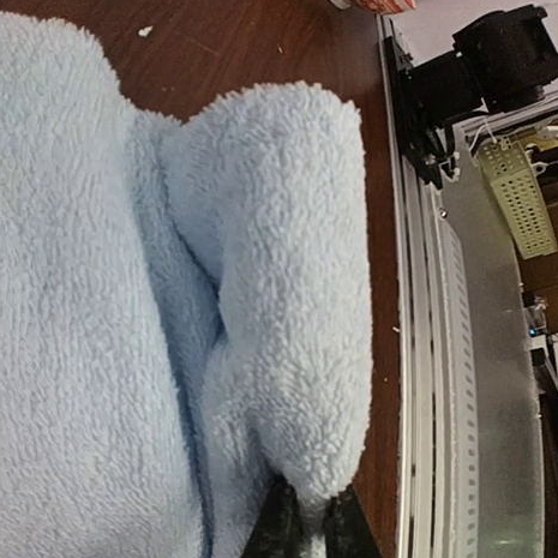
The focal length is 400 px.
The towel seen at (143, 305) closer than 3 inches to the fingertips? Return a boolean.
true
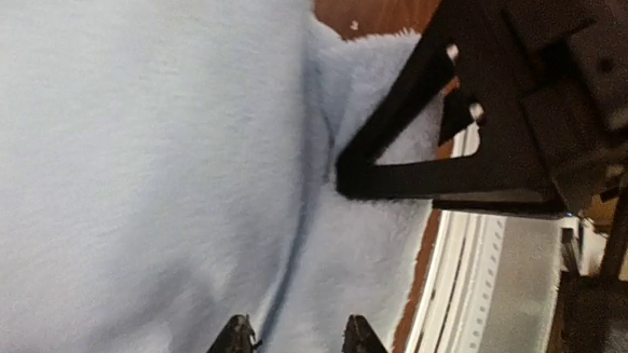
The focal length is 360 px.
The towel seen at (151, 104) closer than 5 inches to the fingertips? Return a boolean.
true
